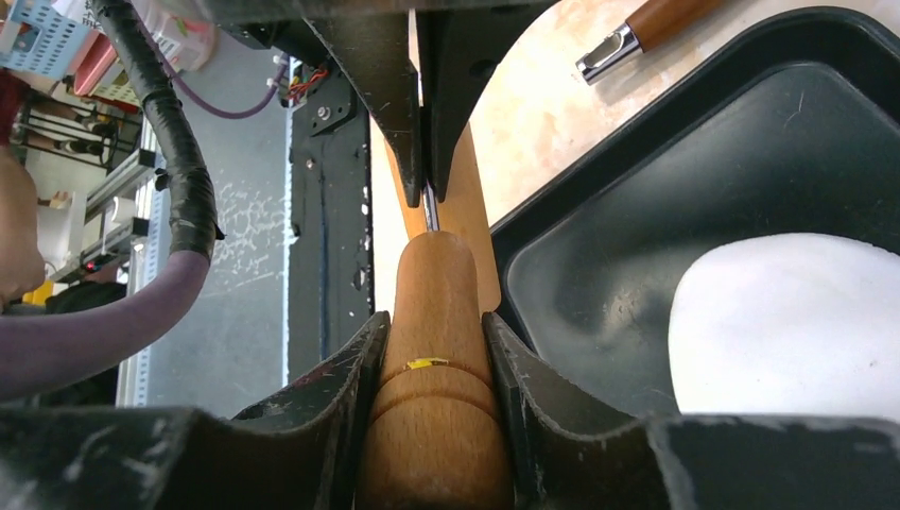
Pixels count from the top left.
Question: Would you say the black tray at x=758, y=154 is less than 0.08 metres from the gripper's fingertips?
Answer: Nope

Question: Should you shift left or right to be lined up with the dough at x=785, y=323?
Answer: Right for the dough at x=785, y=323.

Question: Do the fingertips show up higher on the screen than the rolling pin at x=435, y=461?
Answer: Yep.

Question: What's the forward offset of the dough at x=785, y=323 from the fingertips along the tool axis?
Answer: 32 millimetres more.

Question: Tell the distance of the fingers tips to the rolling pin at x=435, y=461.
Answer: 71 millimetres.

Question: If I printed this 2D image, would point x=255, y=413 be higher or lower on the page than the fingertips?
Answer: In the 2D image, point x=255, y=413 appears lower than the fingertips.

